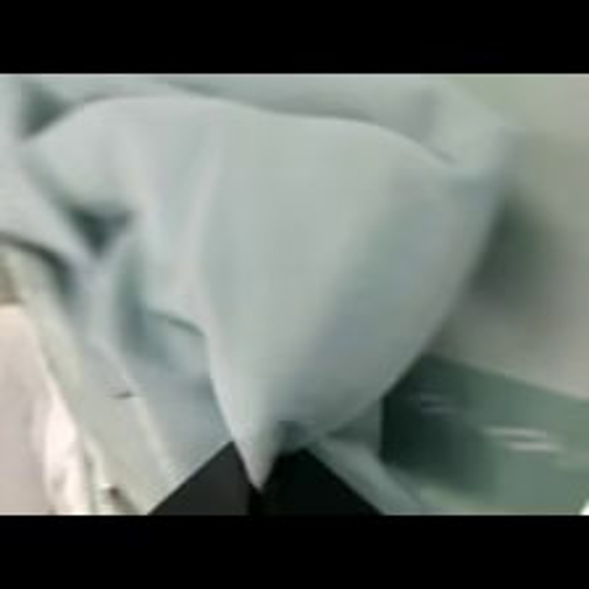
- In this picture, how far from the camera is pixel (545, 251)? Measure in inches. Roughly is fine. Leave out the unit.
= 5
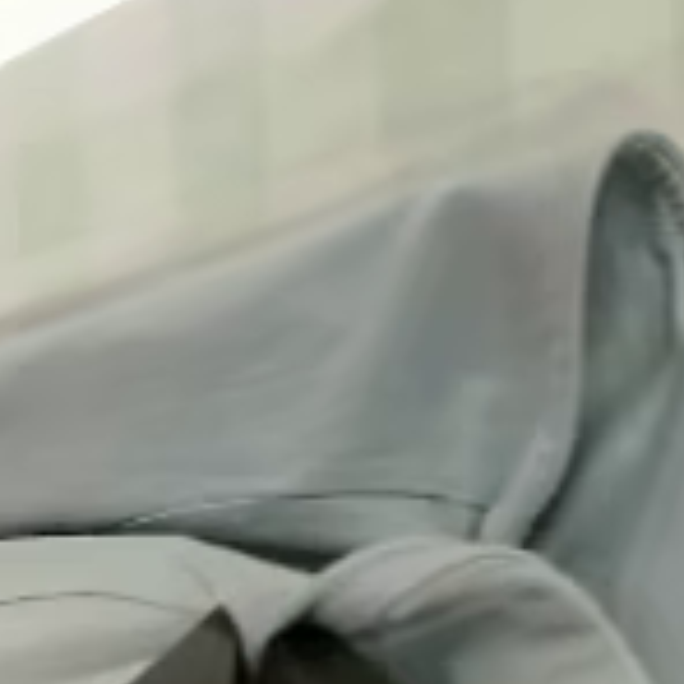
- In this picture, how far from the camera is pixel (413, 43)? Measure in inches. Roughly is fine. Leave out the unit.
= 12
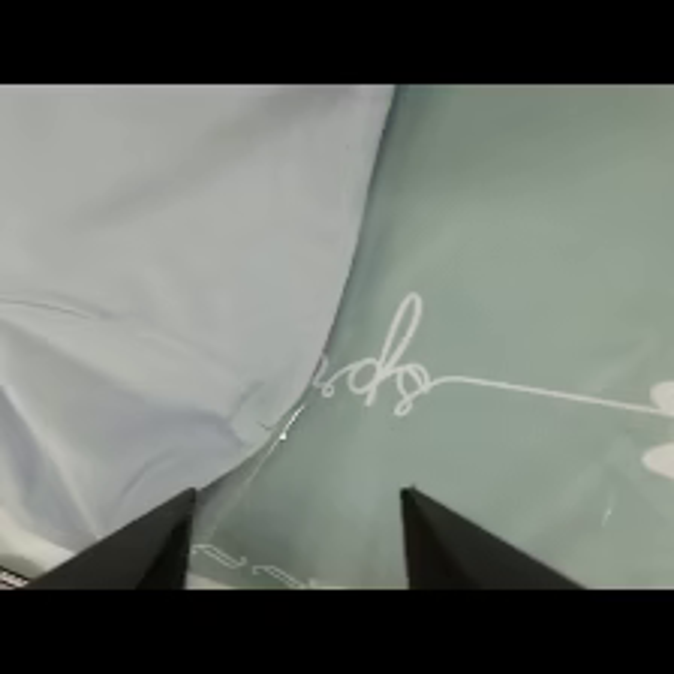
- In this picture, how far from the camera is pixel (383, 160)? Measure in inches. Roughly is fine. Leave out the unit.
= 8
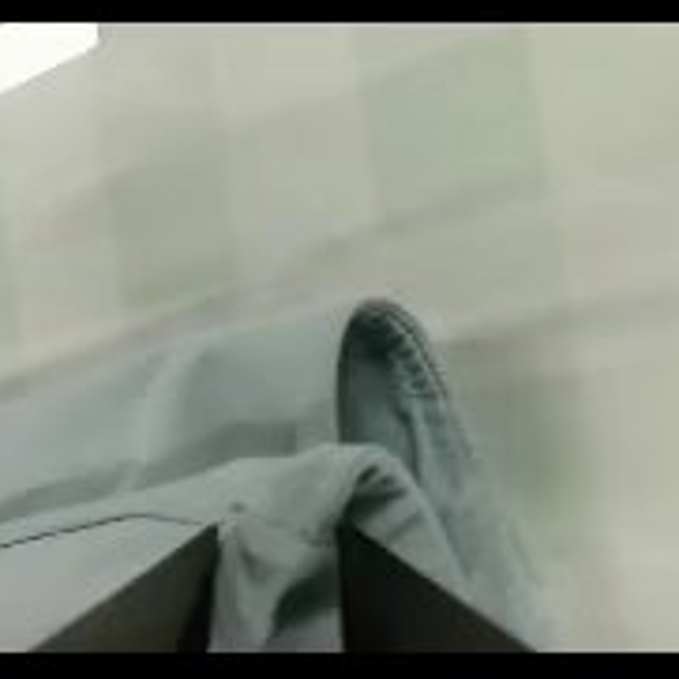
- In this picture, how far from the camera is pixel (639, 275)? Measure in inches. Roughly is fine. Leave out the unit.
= 7
